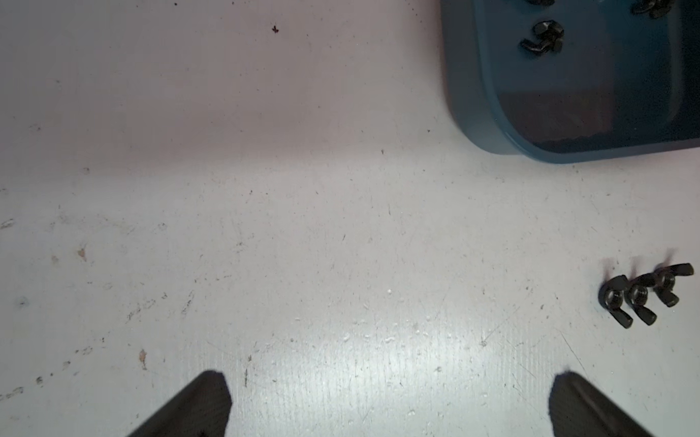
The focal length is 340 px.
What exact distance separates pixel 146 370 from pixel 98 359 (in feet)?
0.080

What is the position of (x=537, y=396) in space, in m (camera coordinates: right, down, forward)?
(0.147, 0.129, 0.258)

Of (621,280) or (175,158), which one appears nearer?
(175,158)

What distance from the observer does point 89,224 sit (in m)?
0.200

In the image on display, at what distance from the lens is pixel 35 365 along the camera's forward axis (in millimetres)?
202

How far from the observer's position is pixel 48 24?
190 mm

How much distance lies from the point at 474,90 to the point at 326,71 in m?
0.093

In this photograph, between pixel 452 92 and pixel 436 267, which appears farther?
pixel 436 267

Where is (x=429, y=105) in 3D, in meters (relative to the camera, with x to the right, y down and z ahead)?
(0.056, -0.073, 0.227)

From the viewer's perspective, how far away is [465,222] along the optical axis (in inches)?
9.36

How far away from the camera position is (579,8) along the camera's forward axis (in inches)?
9.49

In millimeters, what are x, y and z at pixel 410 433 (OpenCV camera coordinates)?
(43, 139, 241)

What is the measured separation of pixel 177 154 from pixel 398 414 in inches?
8.29

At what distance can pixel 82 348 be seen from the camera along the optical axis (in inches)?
8.05

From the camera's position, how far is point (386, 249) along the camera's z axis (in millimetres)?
230

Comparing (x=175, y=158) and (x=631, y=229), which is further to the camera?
(x=631, y=229)

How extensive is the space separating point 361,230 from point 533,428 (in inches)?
7.93

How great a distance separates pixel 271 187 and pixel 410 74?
0.378ft

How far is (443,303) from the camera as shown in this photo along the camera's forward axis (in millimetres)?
239

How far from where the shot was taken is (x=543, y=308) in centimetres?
25.4

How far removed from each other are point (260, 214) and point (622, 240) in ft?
0.941
